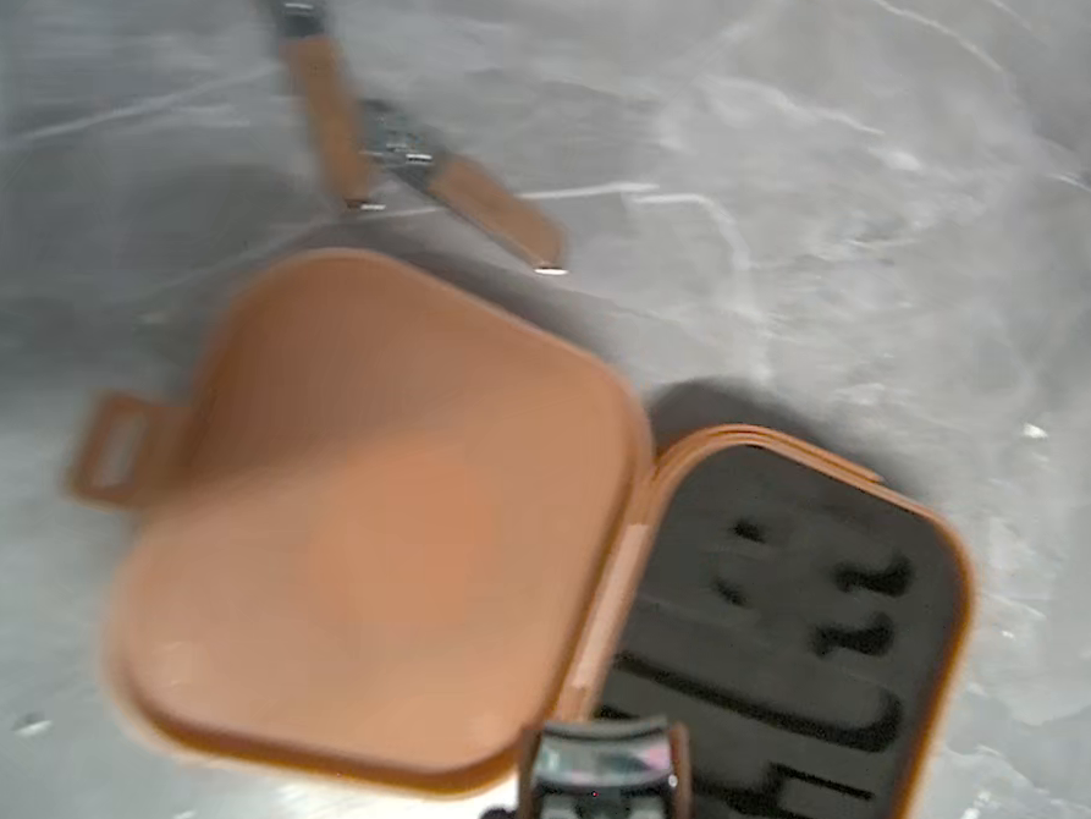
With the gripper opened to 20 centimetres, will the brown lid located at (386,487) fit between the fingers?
yep

